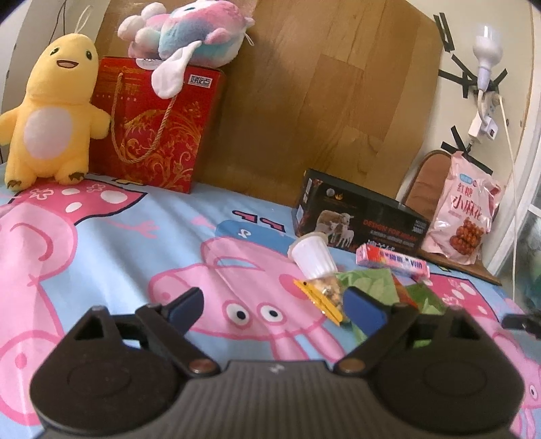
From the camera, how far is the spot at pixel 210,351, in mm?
About 140 mm.
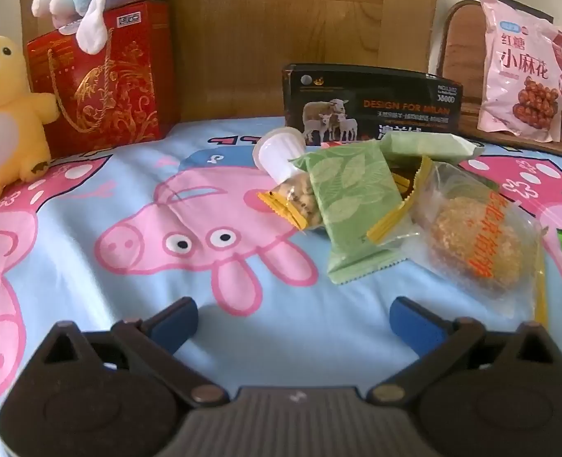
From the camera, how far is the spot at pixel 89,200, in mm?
About 244 mm.
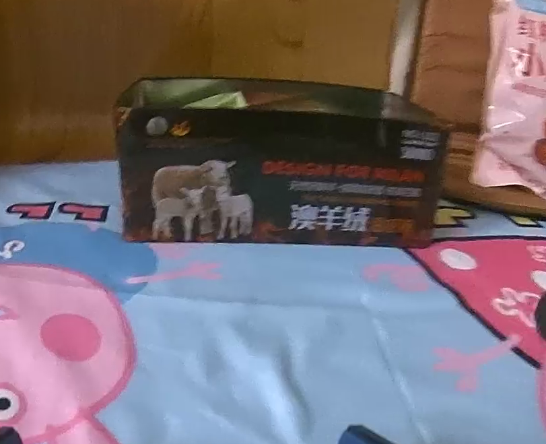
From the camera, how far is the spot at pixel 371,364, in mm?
About 217 mm.
